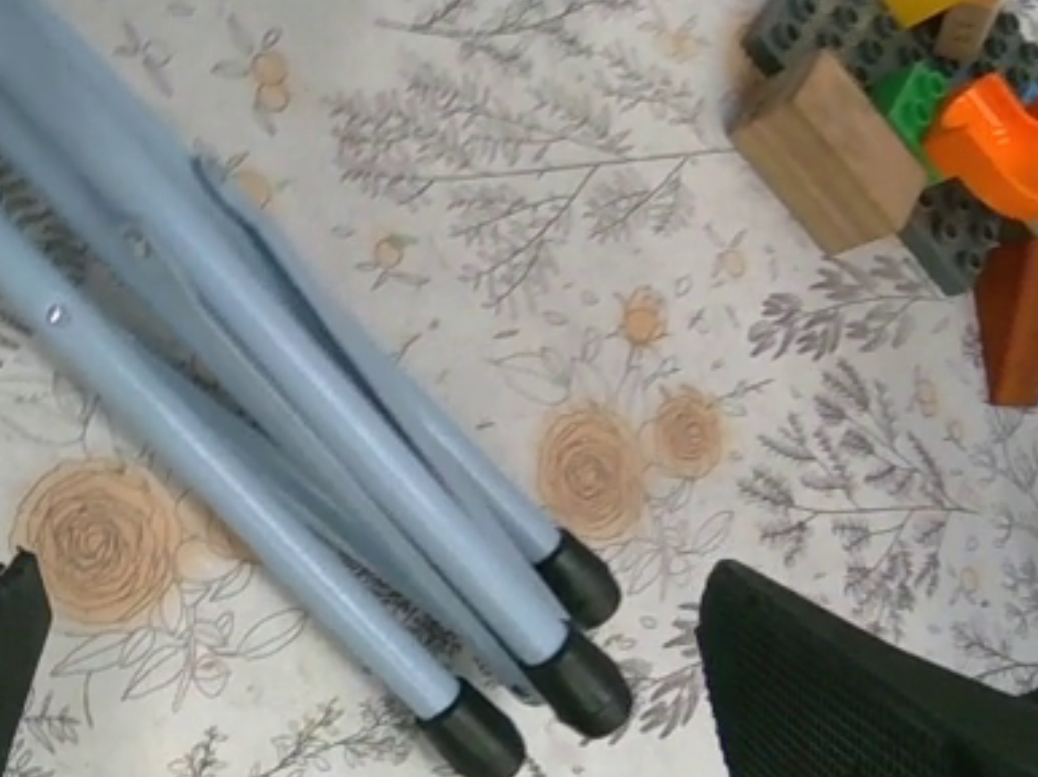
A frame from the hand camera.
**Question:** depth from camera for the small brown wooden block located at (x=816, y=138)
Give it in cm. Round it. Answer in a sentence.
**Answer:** From the viewpoint of this photo, the small brown wooden block located at (x=816, y=138) is 37 centimetres away.

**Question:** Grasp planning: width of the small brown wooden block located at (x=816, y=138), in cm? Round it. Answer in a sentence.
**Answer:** The estimated width of the small brown wooden block located at (x=816, y=138) is 4 centimetres.

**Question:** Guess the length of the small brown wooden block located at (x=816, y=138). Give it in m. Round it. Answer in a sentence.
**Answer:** The estimate for the length of the small brown wooden block located at (x=816, y=138) is 0.07 metres.

